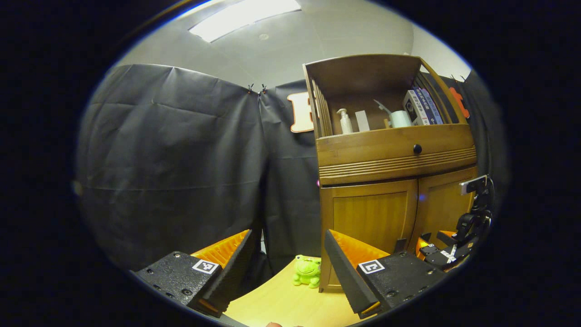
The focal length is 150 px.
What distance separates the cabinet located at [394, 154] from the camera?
29.6 cm.

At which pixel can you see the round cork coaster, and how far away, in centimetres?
Not in frame.

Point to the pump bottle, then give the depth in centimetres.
[345, 121], 58.9 cm

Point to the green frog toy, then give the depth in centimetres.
[307, 271], 45.9 cm

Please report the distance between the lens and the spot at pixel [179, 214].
38.6 cm.

